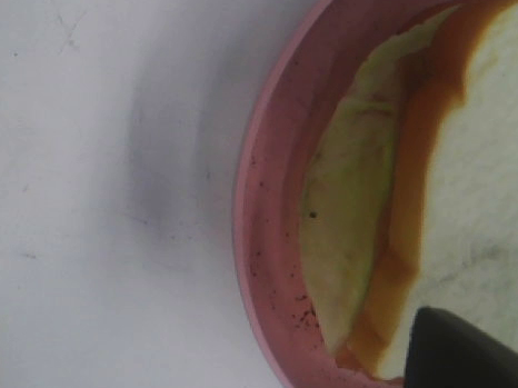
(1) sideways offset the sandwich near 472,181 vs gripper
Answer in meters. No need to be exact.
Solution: Right 0.09 meters
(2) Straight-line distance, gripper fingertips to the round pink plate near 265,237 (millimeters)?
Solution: 101 millimeters
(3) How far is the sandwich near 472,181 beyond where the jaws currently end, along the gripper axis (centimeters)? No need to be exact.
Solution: 7 centimeters
